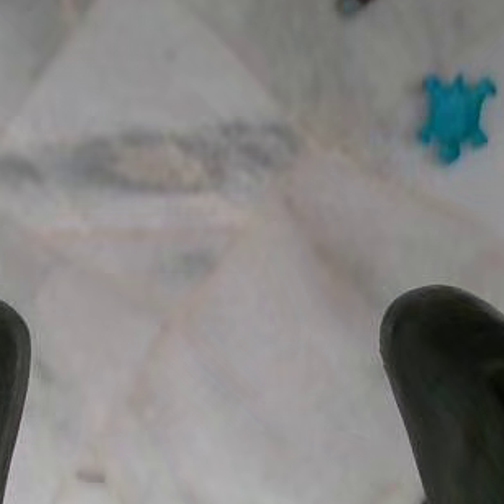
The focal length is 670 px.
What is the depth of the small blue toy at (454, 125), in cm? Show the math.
True span ~ 9.4 cm
Edges: (449, 165), (462, 76)
Span in the image = sqrt((462 - 449)**2 + (165 - 76)**2) = 90 px
Depth = focal length * true span / span in the image = 670 * 9.4 / 90 = 70.0 cm
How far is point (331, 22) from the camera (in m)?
0.73
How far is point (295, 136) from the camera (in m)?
0.72
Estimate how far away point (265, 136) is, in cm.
72.8
